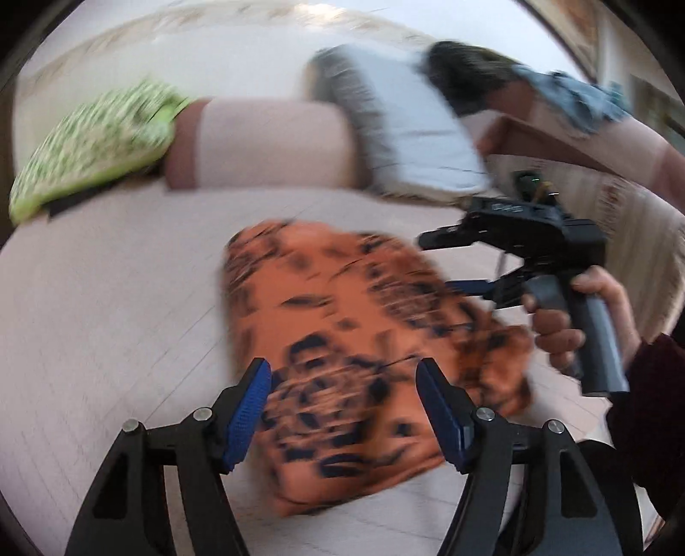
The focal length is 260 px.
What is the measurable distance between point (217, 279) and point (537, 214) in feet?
1.104

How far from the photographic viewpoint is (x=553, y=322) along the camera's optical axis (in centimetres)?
15.6

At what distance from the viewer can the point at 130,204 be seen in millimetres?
401

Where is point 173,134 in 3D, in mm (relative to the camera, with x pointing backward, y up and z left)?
(-429, 368, 385)

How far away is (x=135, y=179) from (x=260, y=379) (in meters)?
0.663

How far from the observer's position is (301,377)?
0.160 meters

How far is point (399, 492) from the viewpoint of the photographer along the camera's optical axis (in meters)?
0.158

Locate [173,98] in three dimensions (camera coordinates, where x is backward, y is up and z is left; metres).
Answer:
(-0.467, 0.551, 0.470)

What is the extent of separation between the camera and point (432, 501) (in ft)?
0.497

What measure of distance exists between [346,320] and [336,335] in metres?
0.018

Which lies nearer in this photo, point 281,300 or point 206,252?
point 281,300

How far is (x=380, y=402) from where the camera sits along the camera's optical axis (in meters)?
0.148

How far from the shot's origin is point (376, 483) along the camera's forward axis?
11.9 cm

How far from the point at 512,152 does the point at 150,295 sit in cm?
100.2

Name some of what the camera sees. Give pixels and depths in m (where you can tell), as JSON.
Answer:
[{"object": "pale pink quilted bed", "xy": [107, 299]}, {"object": "green patterned cushion", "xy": [94, 141]}, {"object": "white pillow", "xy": [410, 141], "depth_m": 0.498}, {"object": "pink bolster", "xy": [265, 146], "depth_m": 0.508}]

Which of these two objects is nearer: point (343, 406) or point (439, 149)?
point (343, 406)

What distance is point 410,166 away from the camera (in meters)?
0.497

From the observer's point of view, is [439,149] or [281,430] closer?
[281,430]
